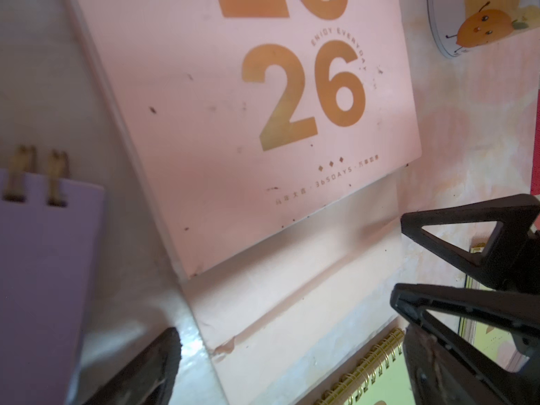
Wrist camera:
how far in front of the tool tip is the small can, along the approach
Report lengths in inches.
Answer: 6
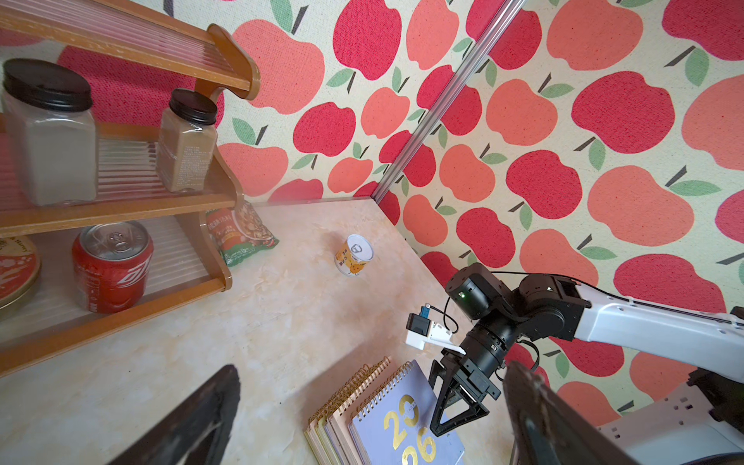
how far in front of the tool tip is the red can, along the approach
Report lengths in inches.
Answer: 7
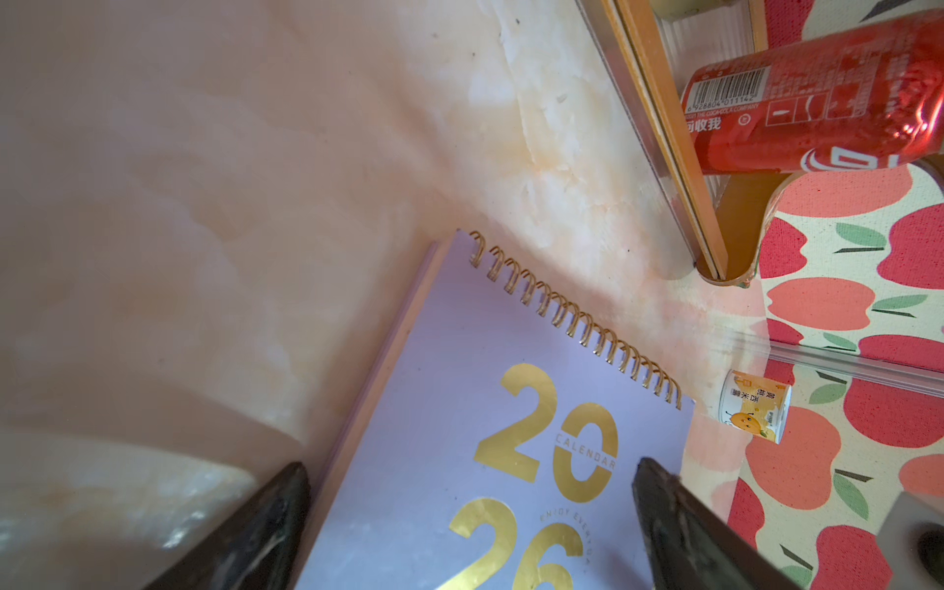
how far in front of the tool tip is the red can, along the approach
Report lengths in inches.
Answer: 5
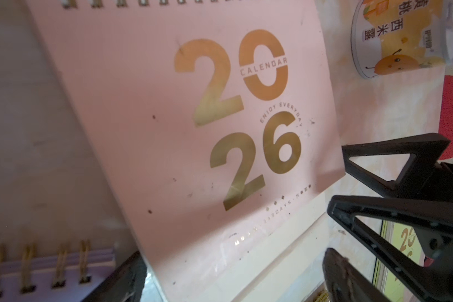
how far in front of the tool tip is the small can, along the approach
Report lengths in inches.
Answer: 4
